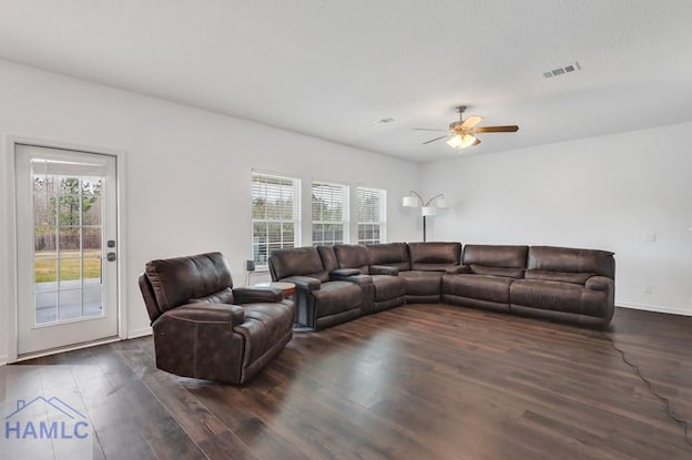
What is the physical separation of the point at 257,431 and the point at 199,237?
2.92 metres

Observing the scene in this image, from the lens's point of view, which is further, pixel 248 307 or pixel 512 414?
pixel 248 307

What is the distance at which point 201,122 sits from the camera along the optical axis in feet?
14.5

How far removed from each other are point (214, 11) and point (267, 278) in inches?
143

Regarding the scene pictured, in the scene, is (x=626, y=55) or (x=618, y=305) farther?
(x=618, y=305)

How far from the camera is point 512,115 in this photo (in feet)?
15.1

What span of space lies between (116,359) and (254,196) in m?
2.68

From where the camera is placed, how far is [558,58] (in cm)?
300

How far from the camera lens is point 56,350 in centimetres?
342

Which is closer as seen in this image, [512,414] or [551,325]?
[512,414]

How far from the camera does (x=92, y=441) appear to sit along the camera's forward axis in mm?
2013

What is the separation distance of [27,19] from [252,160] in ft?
8.91

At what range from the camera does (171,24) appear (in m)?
2.56

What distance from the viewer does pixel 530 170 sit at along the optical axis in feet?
21.0

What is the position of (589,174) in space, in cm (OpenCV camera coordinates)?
(415, -95, 575)

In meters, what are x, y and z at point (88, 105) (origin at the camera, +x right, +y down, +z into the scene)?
(-2.73, -1.31, 3.58)

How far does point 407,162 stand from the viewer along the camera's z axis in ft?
25.6

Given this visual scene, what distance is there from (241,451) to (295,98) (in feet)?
11.6

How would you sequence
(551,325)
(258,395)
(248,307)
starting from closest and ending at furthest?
(258,395), (248,307), (551,325)

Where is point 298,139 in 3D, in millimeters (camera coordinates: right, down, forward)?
(-783, -1512, 5617)

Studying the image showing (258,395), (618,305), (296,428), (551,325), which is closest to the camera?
(296,428)

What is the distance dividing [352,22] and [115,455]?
3164 millimetres

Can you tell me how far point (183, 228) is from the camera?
4.26m
